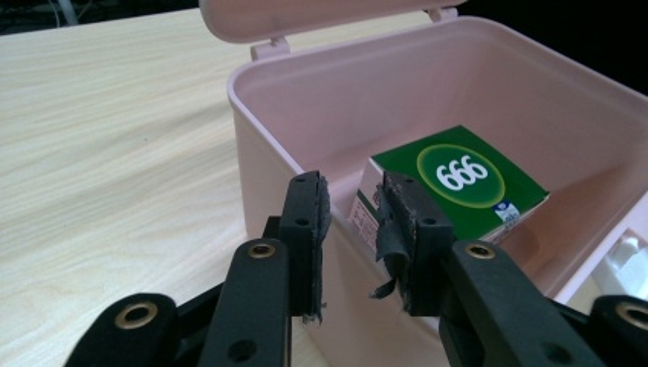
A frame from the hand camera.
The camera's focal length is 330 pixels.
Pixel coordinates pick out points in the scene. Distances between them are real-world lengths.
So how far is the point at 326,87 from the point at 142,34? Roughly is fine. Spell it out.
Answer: thirty-four centimetres
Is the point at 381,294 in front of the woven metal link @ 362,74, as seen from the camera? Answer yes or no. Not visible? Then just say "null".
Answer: null
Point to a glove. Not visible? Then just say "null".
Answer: null
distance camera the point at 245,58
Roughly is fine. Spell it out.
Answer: forty-one centimetres
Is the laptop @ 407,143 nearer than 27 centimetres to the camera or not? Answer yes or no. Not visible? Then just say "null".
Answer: null
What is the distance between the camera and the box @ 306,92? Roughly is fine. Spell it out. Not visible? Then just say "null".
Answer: twenty centimetres
